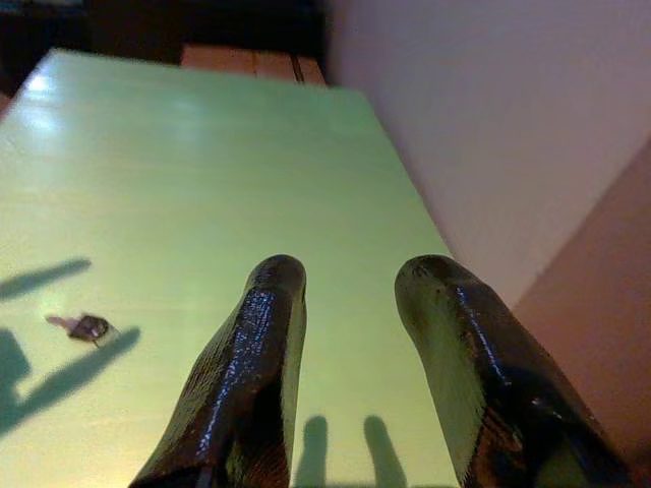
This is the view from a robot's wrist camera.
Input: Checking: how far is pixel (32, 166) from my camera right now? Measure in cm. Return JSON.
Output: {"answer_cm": 36.6}
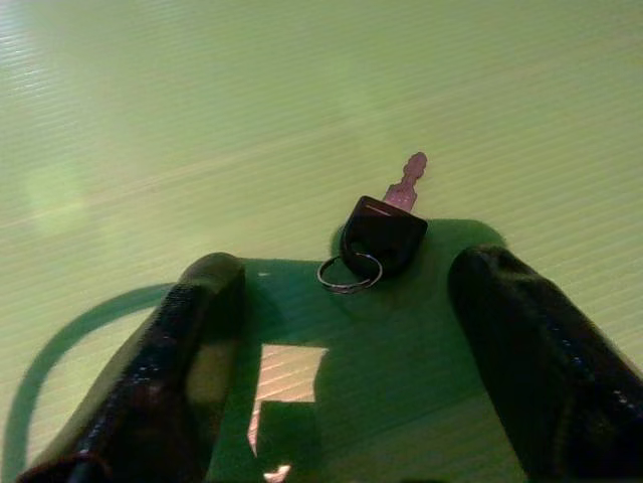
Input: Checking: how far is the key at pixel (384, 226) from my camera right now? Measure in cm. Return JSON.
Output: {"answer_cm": 10.7}
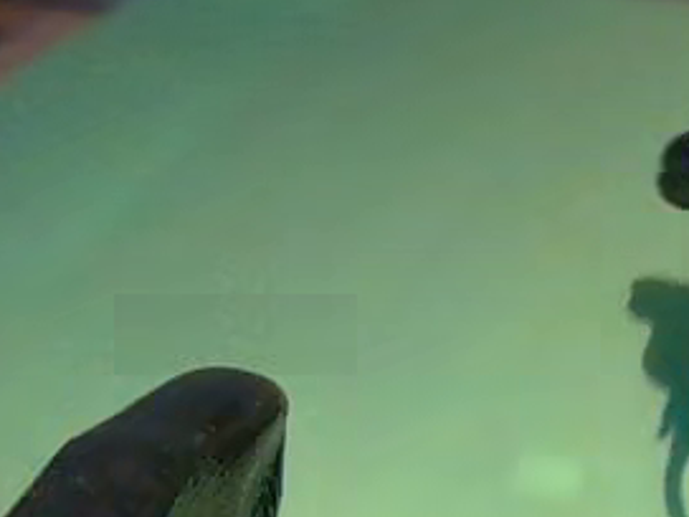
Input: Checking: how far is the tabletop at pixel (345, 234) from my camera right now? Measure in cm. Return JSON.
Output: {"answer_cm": 48.4}
